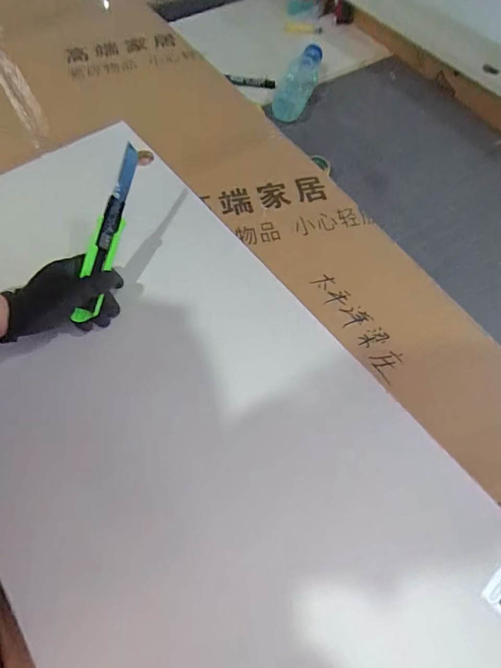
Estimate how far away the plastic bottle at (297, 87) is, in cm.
78.1
